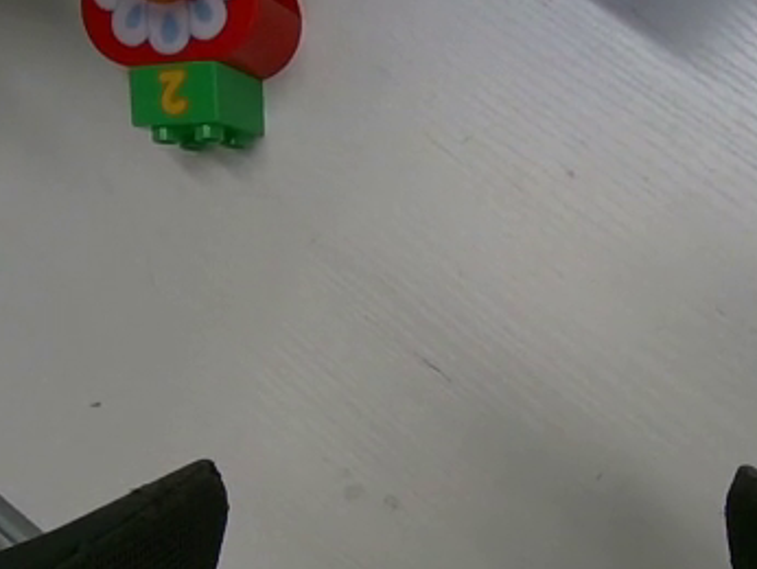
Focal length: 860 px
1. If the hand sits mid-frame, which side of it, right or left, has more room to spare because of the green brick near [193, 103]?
Right.
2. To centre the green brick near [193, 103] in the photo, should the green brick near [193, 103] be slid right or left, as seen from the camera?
Right.
